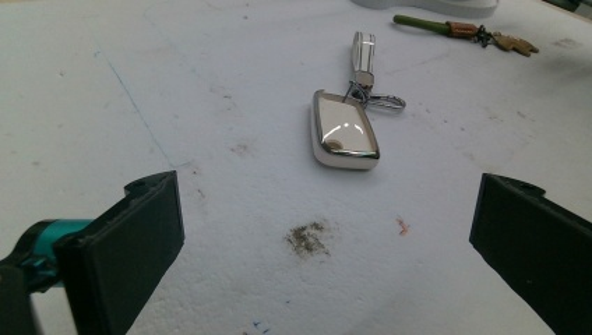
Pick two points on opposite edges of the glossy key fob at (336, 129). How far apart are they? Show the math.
Actual span ~ 4.1 cm
Edge pixels: (312, 129), (372, 129)
Apparent span = 372 - 312 = 60 px
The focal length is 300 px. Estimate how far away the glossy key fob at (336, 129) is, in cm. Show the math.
Distance from the camera = focal length * actual span / apparent span = 300 * 4.1 / 60 = 20.5 cm
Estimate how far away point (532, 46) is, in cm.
36.9
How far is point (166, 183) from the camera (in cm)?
8.4
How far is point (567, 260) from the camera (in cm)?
6.5
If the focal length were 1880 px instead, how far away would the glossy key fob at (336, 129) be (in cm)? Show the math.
Distance from the camera = focal length * actual span / apparent span = 1880 * 4.1 / 60 = 128.5 cm
